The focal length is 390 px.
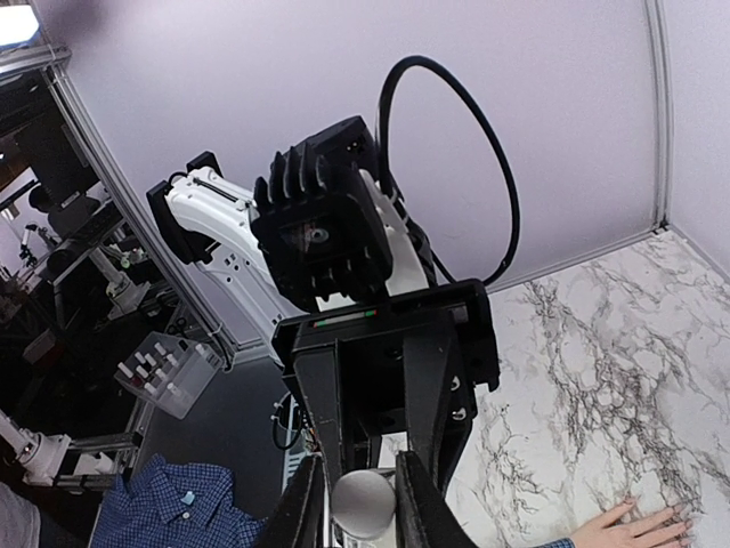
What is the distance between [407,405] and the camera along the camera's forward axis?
0.13m

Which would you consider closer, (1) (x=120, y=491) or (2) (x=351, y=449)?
(2) (x=351, y=449)

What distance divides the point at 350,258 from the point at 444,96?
54.2cm

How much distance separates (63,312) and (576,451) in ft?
11.90

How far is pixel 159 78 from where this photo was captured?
21.11 inches

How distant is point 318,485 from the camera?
8.2cm

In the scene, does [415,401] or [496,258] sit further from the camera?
[496,258]

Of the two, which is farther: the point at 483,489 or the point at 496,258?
the point at 496,258

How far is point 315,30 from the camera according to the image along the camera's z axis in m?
0.51

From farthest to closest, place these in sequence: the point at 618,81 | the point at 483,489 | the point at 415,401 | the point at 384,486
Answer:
the point at 618,81, the point at 483,489, the point at 415,401, the point at 384,486

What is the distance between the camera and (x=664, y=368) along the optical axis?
0.45 m

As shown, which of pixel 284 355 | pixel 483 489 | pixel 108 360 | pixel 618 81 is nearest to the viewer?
pixel 284 355

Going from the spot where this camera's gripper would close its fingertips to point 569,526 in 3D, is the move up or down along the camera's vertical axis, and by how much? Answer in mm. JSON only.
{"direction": "down", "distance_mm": 253}

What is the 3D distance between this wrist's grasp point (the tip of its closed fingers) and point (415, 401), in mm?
45

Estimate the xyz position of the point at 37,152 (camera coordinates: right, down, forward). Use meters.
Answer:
(-0.670, -0.249, 0.615)

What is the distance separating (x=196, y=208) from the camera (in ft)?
1.24

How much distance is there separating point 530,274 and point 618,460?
418mm

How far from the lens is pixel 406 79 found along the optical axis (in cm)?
56.1

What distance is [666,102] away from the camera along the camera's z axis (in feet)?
1.80

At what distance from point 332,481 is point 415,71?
585mm

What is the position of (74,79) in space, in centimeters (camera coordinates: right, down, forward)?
(-49.4, -33.7, 51.4)

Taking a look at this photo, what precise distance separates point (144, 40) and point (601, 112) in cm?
80.2

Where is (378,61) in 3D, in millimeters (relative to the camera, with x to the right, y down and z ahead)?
(36, -320, 543)

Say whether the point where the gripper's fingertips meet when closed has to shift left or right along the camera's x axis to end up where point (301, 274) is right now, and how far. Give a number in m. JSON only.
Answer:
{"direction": "left", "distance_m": 0.020}

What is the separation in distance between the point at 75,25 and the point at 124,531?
0.88 meters

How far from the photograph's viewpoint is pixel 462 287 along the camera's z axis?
16.6cm

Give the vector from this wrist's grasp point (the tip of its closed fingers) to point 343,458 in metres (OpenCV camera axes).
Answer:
(-0.005, 0.013, 0.033)
